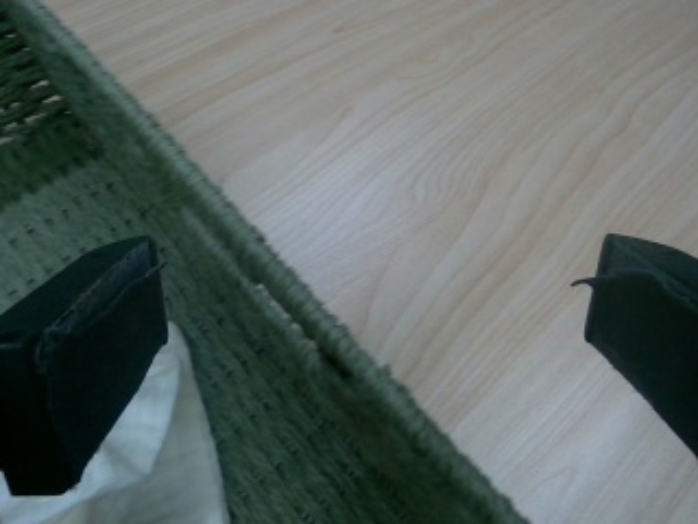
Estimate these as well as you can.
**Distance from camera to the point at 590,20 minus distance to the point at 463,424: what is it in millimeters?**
approximately 152 millimeters

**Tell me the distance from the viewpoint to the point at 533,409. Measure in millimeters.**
approximately 230 millimeters

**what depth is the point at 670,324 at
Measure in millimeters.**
approximately 72 millimeters

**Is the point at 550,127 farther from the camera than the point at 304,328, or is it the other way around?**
the point at 550,127

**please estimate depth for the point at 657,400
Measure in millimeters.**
approximately 76 millimeters

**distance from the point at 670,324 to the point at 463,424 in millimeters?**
approximately 165 millimeters

